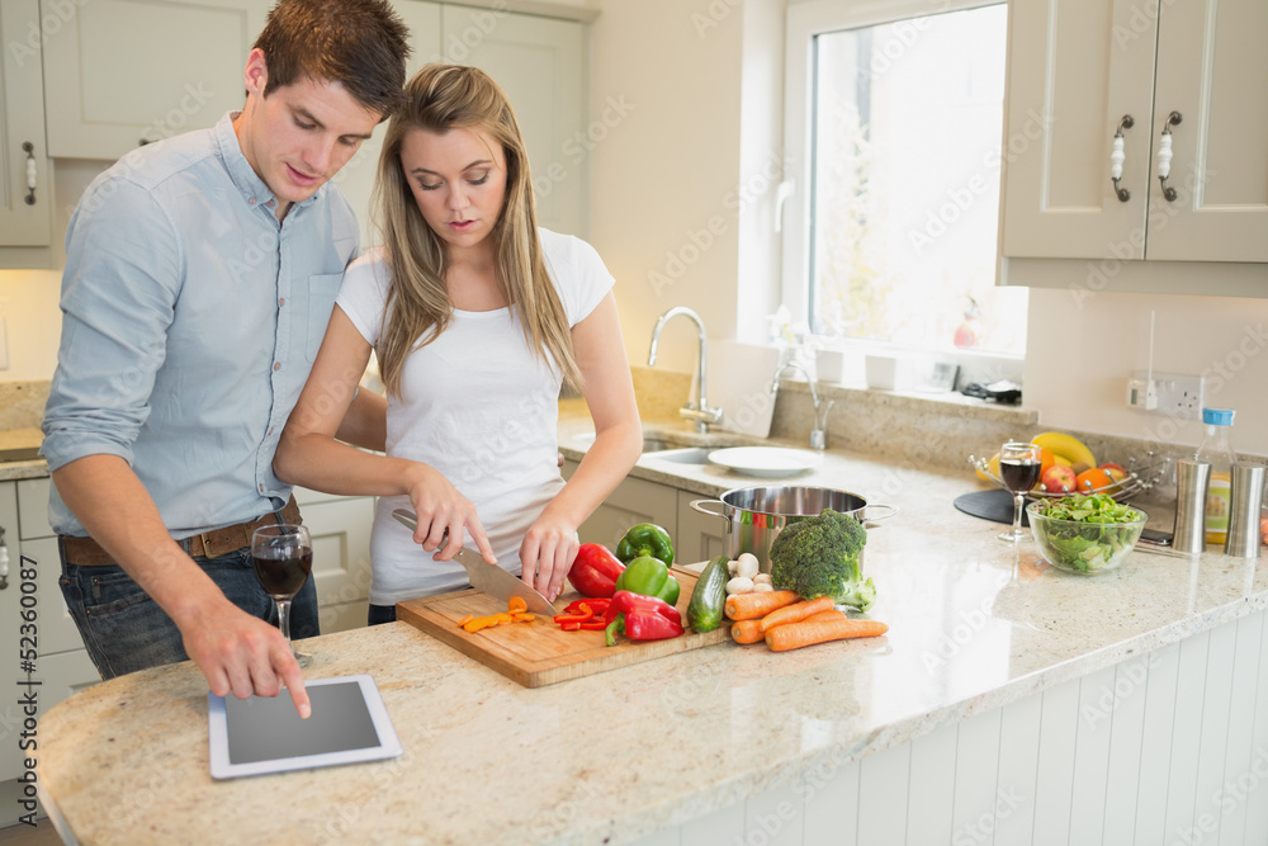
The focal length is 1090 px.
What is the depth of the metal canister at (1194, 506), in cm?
196.3
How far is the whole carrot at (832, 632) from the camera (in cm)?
143.8
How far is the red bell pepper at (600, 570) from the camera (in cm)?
160.0
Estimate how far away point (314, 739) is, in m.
1.182
